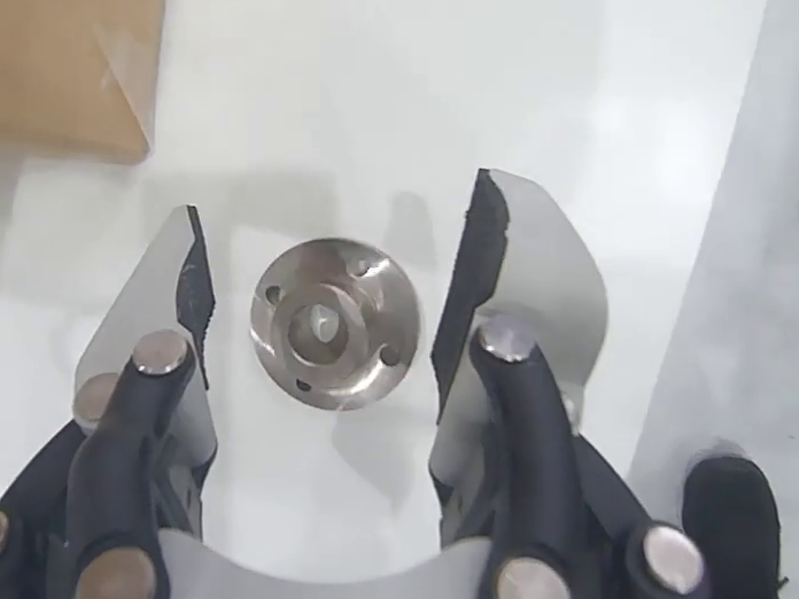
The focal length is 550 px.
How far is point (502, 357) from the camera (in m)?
0.08
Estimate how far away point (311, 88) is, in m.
0.19
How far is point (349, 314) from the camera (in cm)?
17.5
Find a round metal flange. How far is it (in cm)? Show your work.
Pixel: (334, 309)
Endpoints: (335, 238), (335, 409)
Size in the image = 409 − 238 = 171 px
True size ≈ 5.5 cm
Distance = focal length × true size / size in the image = 550 × 5.5 / 171 = 17.7 cm
